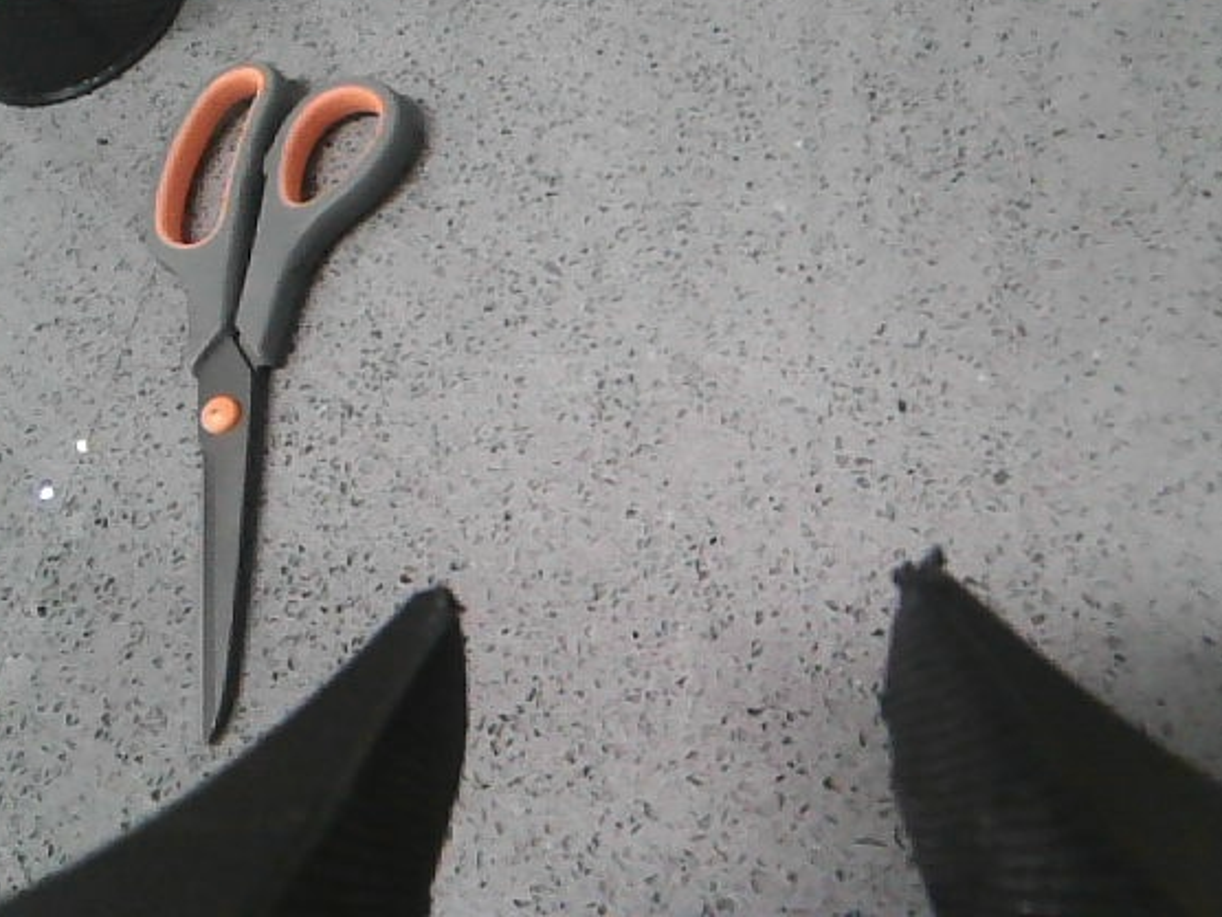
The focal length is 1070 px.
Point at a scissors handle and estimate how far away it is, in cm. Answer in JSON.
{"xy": [295, 234], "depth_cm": 30.2}
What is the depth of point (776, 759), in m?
0.218
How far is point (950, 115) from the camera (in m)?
0.288
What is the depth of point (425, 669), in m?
0.094
